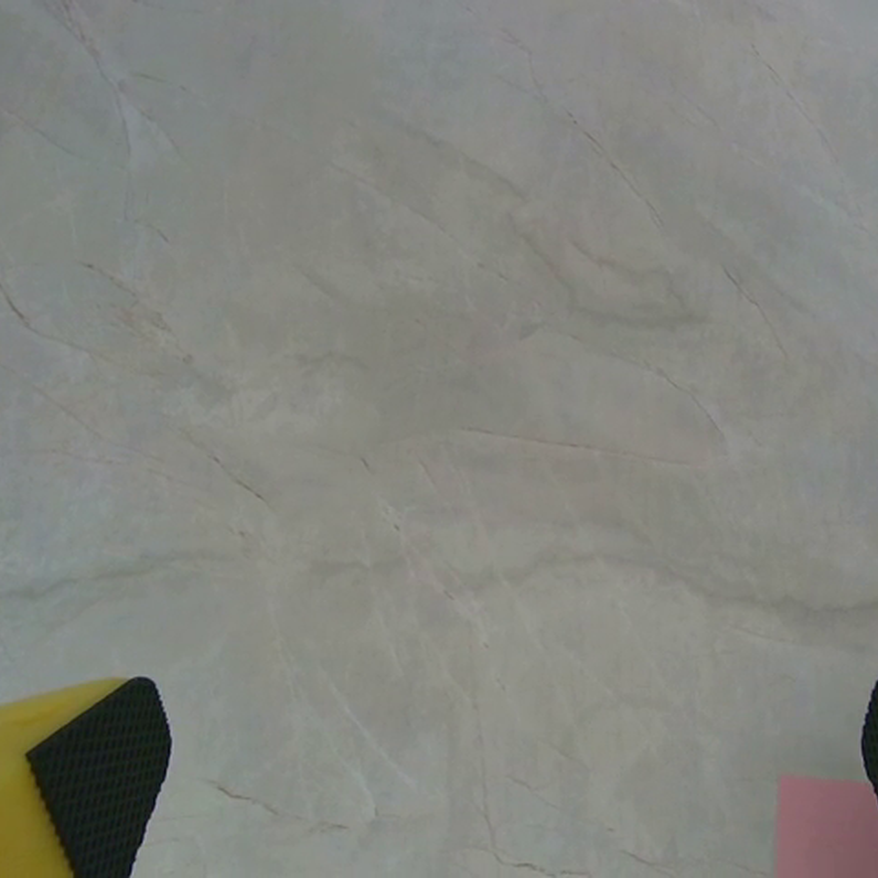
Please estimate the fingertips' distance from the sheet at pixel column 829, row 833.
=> 26.9 cm.
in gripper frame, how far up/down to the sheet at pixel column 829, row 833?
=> Down 20.0 cm.
